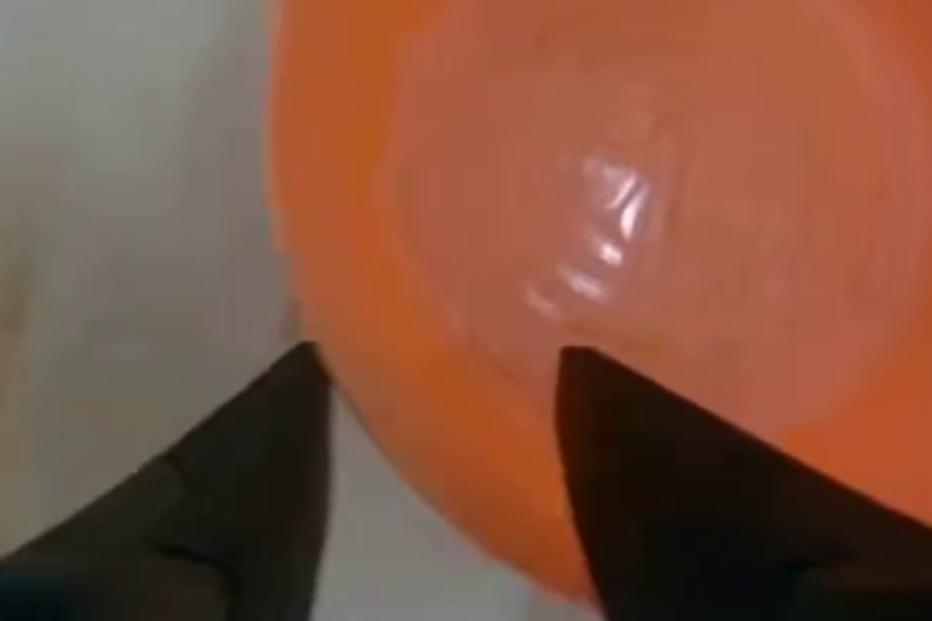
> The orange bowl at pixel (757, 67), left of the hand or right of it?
Right
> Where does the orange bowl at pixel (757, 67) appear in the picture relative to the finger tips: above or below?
Above
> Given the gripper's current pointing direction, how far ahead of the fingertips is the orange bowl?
Around 3.9 cm
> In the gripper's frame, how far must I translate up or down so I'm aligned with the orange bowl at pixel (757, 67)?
Up by 3.1 cm
